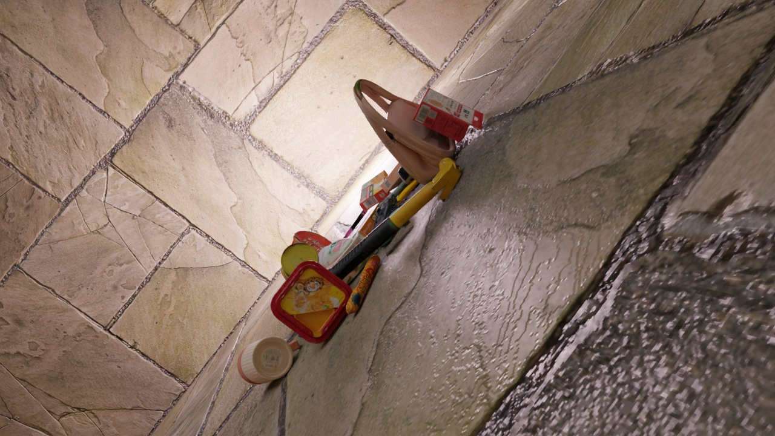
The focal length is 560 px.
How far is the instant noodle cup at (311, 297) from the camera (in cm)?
97.5
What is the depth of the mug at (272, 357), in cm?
106.6
